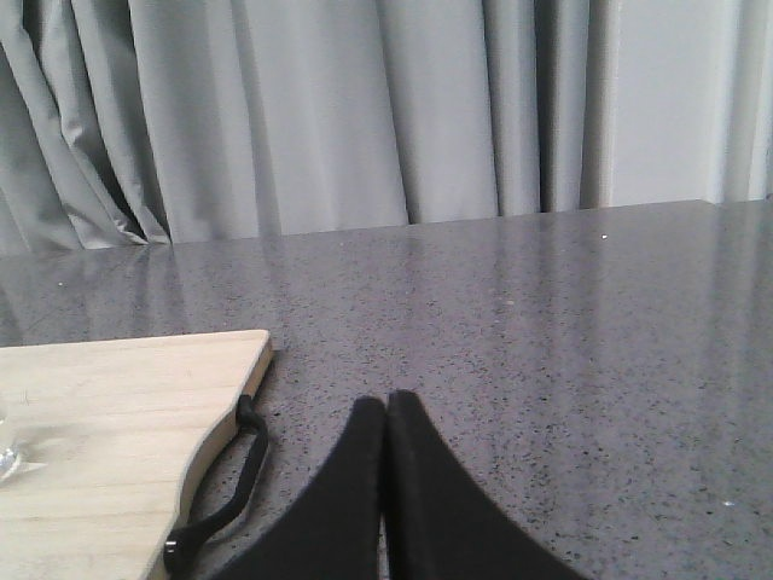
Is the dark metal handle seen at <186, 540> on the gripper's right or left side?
left
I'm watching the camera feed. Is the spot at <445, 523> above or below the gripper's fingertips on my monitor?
below
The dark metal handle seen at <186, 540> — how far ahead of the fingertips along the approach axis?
82 millimeters
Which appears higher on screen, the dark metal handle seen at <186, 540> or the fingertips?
the fingertips
